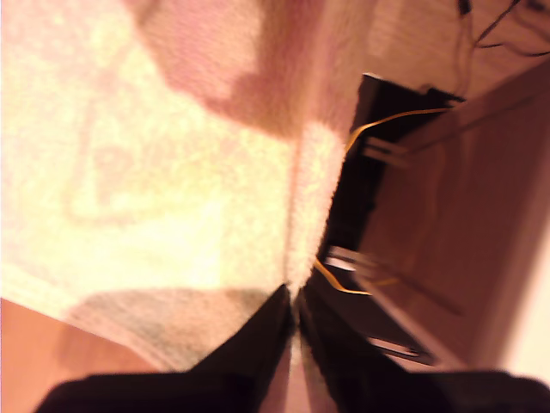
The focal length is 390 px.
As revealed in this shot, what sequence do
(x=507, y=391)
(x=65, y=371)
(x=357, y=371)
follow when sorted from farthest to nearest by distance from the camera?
(x=65, y=371) > (x=357, y=371) > (x=507, y=391)

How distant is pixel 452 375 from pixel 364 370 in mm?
25

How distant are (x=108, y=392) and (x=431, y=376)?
0.046 metres

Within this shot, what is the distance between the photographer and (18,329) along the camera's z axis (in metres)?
0.158

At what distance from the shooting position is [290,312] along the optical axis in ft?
0.379

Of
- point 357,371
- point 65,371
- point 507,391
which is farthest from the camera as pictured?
point 65,371

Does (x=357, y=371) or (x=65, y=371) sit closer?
(x=357, y=371)

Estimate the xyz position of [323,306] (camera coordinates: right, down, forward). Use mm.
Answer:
(11, 26, 111)

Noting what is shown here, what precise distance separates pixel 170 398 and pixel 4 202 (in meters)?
0.141

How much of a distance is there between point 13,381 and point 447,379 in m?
0.174

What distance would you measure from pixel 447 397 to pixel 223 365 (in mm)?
46

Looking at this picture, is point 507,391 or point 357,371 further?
point 357,371

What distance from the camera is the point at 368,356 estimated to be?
0.084 m

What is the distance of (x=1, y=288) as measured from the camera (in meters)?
0.155

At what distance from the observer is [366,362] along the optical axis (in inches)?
3.22

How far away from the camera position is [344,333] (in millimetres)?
95

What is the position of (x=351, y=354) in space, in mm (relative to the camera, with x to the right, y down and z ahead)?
(15, 31, 86)

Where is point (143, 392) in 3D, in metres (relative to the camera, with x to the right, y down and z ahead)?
(-0.020, 0.025, 0.055)

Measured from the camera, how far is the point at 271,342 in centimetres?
9.2

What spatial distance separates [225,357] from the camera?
8.5cm

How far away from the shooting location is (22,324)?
0.158 metres

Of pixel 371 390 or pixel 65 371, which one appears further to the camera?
pixel 65 371
